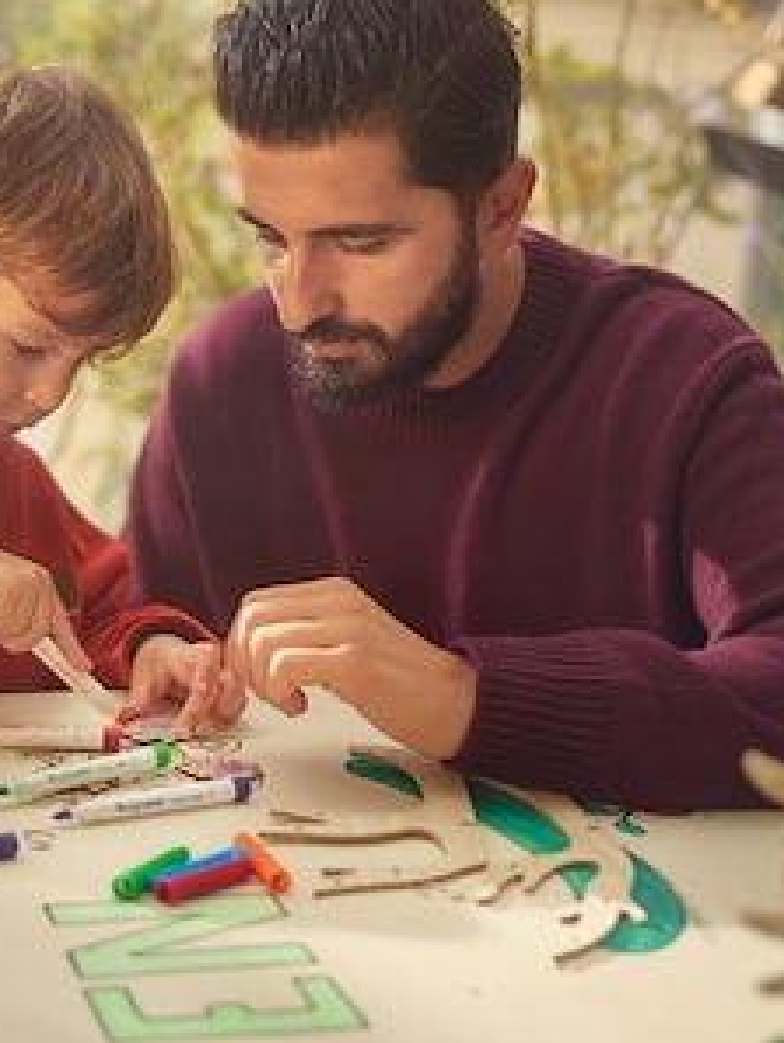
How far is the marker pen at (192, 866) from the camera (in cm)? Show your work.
Edges: (152, 882), (240, 848)
Real span parallel to the image plane ≈ 5.0 cm
Span in the image = √((240 − 152)² + (882 − 848)²) = 94 px
Focal length ≈ 2390 px
Depth = focal length × real span ÷ span in the image = 2390 × 5.0 ÷ 94 = 127.1 cm
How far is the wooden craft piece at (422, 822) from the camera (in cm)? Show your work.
Edges: (258, 835), (476, 813)
Real span parallel to the image plane ≈ 12.2 cm
Span in the image = √((476 − 258)² + (835 − 813)²) = 219 px
Depth = focal length × real span ÷ span in the image = 2390 × 12.2 ÷ 219 = 133.1 cm
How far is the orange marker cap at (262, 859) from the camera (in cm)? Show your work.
Edges: (236, 834), (288, 892)
Real span parallel to the image plane ≈ 4.1 cm
Span in the image = √((288 − 236)² + (892 − 834)²) = 78 px
Depth = focal length × real span ÷ span in the image = 2390 × 4.1 ÷ 78 = 125.6 cm
